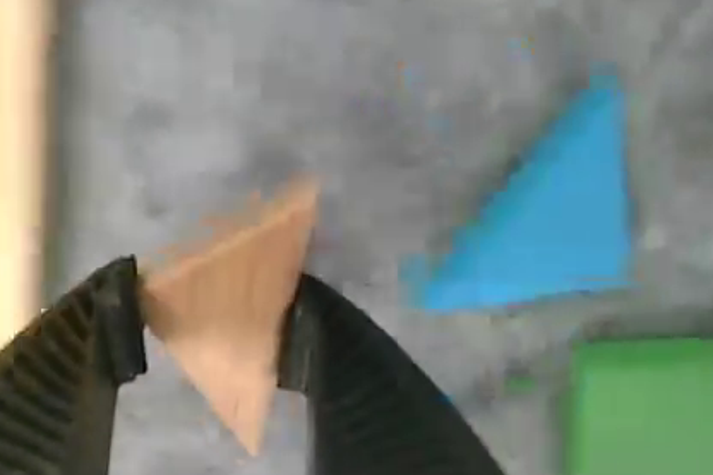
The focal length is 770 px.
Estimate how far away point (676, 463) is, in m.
0.143
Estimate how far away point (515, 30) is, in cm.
11.3
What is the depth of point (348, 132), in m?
0.123
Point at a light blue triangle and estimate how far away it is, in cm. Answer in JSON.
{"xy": [551, 235], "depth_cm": 12.2}
